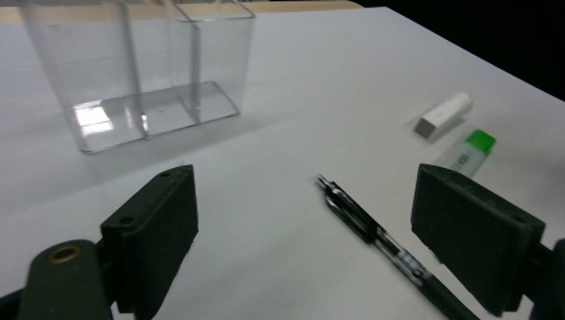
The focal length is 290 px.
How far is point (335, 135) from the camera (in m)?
0.27
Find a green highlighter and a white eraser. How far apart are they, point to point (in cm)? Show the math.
Green highlighter: pixel (469, 152), depth ≈ 26.6 cm
White eraser: pixel (444, 115), depth ≈ 29.2 cm
Difference in the image plane ≈ 4.0 cm
Depth difference = 29.2 − 26.6 = 2.6 cm
Straight-line distance = √(difference in the image plane² + depth difference²) = √(4.0² + 2.6²) = 4.8 cm
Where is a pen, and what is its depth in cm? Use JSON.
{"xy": [380, 236], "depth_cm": 19.0}
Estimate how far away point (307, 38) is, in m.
0.41
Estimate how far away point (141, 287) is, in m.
0.06
